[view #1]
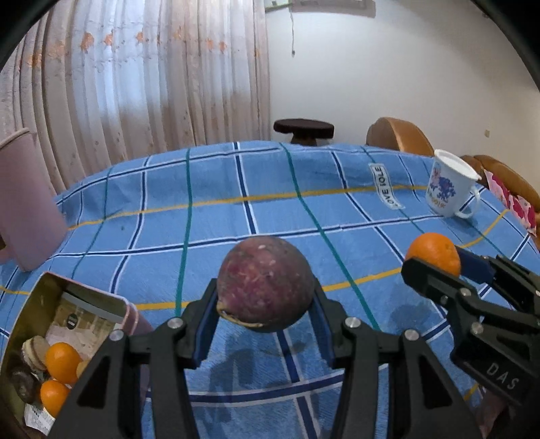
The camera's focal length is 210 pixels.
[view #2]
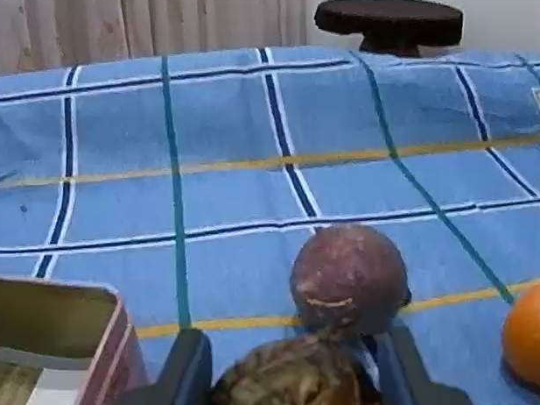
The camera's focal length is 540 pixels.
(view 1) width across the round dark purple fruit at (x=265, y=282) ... 4.7 cm
